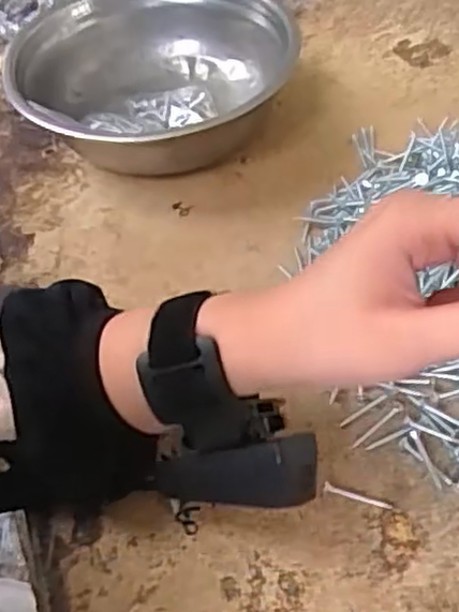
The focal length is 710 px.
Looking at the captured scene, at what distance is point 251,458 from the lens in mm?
301

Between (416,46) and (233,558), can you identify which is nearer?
(233,558)

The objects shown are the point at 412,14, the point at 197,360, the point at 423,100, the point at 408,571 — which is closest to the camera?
the point at 197,360

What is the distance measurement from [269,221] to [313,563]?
225mm

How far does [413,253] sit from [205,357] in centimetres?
9.4

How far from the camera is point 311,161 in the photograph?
1.671 feet

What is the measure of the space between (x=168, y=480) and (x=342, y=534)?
0.281 feet

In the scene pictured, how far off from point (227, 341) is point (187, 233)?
193 millimetres

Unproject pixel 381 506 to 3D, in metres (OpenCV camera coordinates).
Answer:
(0.073, 0.096, 0.339)

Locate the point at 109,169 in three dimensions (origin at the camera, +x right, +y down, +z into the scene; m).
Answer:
(-0.083, -0.097, 0.515)

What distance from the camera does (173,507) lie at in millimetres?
352

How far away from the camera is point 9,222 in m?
0.500

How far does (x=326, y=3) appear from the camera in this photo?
0.643 meters

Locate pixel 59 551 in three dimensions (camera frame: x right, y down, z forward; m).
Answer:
(-0.077, 0.113, 0.349)

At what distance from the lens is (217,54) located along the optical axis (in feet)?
1.883

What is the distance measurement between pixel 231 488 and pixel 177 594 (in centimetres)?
5.8

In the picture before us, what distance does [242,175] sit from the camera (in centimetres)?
50.7

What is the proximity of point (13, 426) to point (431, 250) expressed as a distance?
0.634 feet

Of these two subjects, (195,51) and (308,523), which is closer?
(308,523)

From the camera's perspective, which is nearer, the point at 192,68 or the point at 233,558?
the point at 233,558

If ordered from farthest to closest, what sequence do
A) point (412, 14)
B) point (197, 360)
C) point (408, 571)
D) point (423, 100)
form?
point (412, 14) > point (423, 100) > point (408, 571) > point (197, 360)

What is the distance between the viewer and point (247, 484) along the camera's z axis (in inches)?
12.05

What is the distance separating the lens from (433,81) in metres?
0.554
